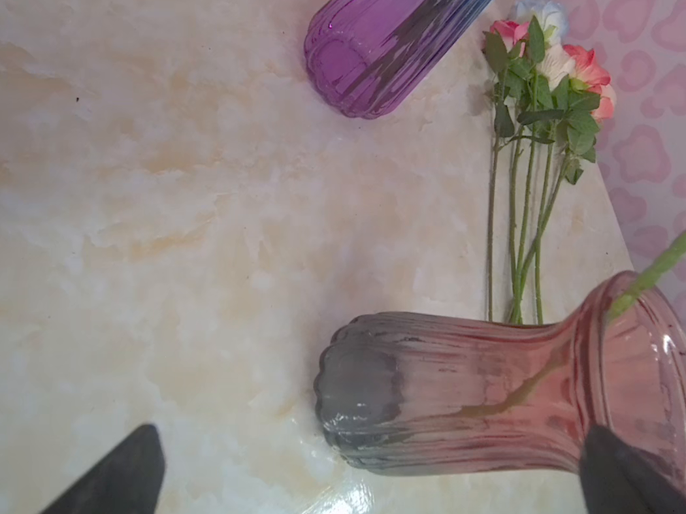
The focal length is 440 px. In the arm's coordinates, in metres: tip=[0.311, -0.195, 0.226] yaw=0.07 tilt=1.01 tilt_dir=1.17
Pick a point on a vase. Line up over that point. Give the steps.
Vase: pixel (391, 24)
Spot straight below the gripper: (145, 417)
Offset right in the image ≈ 0.110 m
Offset up in the image ≈ 0.256 m
Image right, in the arm's axes = (cos(yaw), sin(yaw)) = (cos(0.07), sin(0.07)) = (0.998, 0.070)
Image up, in the arm's axes = (-sin(yaw), cos(yaw)) = (-0.070, 0.998)
Move = offset right × image right + offset up × image up = 0.110 × (0.998, 0.070) + 0.256 × (-0.070, 0.998) = (0.092, 0.263) m
Target = tip + move = (0.311, -0.195) + (0.092, 0.263) = (0.403, 0.068) m
Length of the move = √(0.092² + 0.263²) = 0.279 m
Already lined up (within 0.02 m)? 0.279 ≥ 0.02, so no
